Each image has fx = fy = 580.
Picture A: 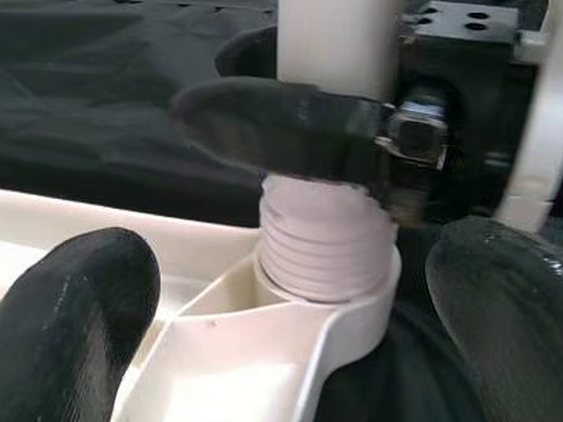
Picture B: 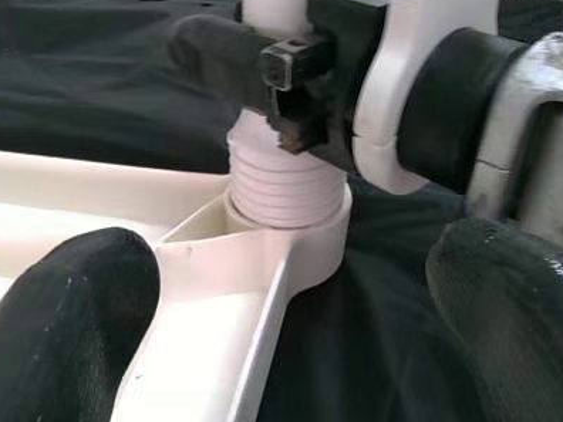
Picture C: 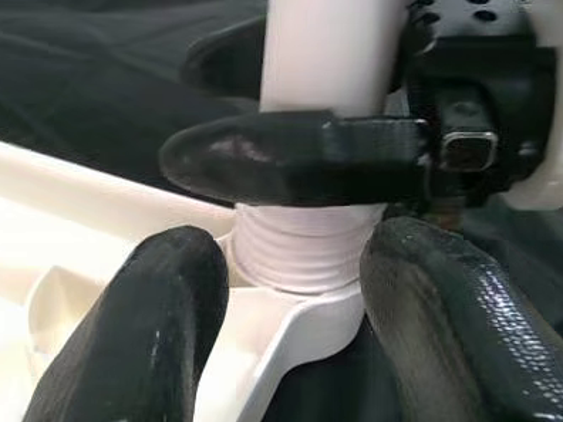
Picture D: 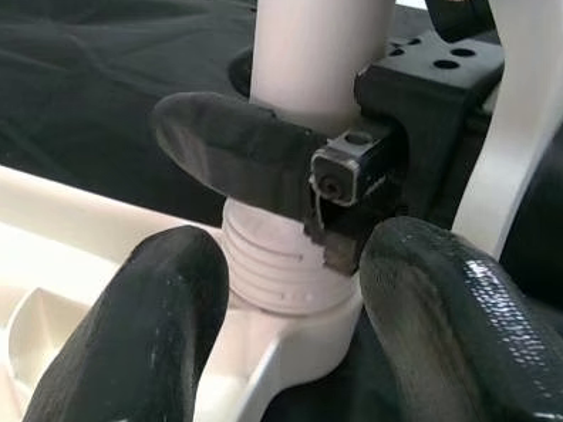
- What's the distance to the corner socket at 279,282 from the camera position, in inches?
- 7.2 inches.
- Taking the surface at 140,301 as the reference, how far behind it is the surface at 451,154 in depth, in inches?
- 2.1 inches.
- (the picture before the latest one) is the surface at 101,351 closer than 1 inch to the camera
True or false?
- False.
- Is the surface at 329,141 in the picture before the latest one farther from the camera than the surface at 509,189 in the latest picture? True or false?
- True.
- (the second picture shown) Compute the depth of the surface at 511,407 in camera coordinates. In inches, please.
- 3.1 inches.
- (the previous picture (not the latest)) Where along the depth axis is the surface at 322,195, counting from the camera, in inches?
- 5.7 inches.
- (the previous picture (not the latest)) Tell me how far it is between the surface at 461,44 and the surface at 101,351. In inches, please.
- 4.7 inches.
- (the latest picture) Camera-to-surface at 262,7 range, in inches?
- 5.7 inches.
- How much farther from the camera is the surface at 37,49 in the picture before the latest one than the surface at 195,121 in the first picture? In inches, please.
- 10.1 inches.
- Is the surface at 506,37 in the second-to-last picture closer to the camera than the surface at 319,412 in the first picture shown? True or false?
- True.
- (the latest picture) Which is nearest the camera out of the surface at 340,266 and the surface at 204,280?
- The surface at 204,280.
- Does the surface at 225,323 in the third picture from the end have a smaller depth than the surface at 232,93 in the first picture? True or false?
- False.
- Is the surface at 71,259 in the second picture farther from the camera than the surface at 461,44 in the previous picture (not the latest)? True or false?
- False.
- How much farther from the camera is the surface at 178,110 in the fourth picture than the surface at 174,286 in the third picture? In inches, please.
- 3.3 inches.
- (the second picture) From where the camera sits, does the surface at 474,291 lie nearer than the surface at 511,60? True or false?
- True.
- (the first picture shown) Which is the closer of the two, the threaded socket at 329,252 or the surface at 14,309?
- The surface at 14,309.
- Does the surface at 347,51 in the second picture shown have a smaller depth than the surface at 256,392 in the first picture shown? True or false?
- True.
